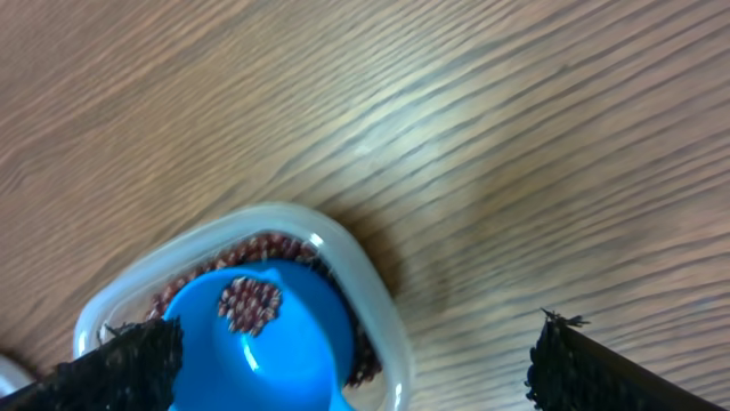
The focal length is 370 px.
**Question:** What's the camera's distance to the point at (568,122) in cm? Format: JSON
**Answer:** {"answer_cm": 18.2}

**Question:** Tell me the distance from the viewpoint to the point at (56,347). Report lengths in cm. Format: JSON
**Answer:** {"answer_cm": 28.7}

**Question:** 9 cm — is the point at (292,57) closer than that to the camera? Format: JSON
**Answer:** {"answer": false}

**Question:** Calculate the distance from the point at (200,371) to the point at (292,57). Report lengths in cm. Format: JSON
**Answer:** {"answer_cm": 17.5}

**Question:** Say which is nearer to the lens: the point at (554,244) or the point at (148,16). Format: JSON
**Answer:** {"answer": "point at (554,244)"}

